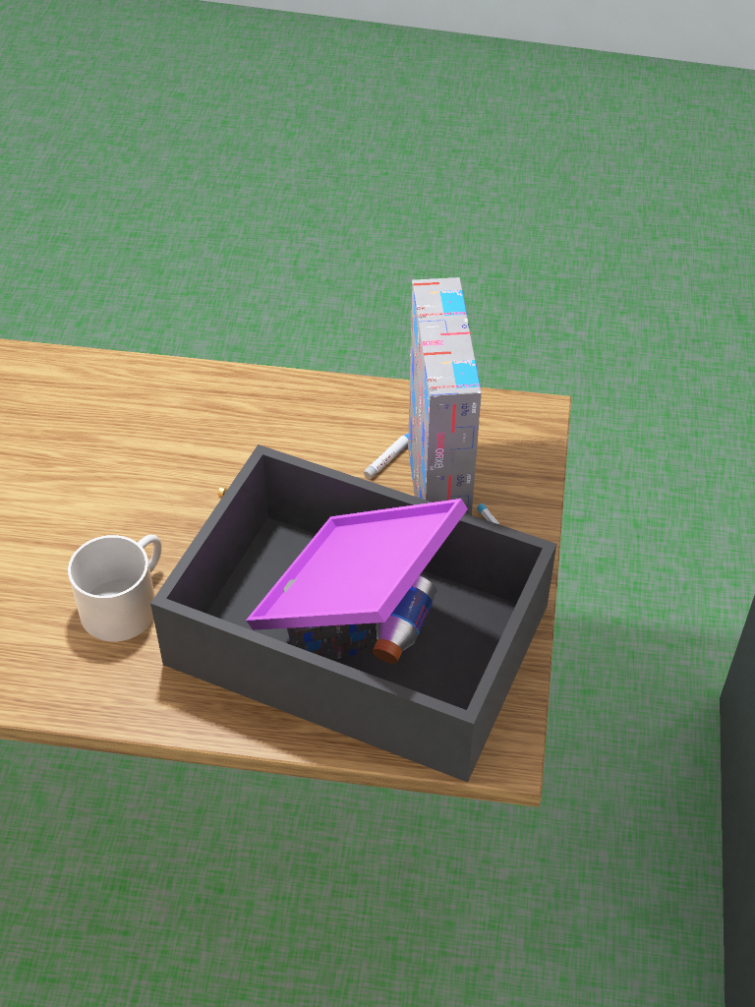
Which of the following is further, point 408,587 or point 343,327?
point 343,327

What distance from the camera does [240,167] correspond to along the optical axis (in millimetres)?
3418

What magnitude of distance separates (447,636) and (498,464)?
0.937 ft

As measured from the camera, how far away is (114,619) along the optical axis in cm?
163.5

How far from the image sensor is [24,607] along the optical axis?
1700 mm

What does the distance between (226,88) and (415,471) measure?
2161 mm

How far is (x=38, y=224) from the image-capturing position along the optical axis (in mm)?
3276

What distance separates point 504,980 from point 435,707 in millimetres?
831

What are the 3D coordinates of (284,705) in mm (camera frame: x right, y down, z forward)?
(-104, 227, 1595)

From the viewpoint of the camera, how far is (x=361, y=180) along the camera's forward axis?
3386 mm

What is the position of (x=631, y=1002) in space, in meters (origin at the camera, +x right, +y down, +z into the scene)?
(0.376, 0.738, 2.098)

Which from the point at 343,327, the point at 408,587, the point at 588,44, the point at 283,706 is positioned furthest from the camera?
the point at 588,44

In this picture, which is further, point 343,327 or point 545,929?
point 343,327

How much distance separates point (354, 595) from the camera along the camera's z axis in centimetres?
152.3

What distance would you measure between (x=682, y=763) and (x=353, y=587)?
1036mm

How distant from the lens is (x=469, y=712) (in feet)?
4.808

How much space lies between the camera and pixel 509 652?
5.035 feet
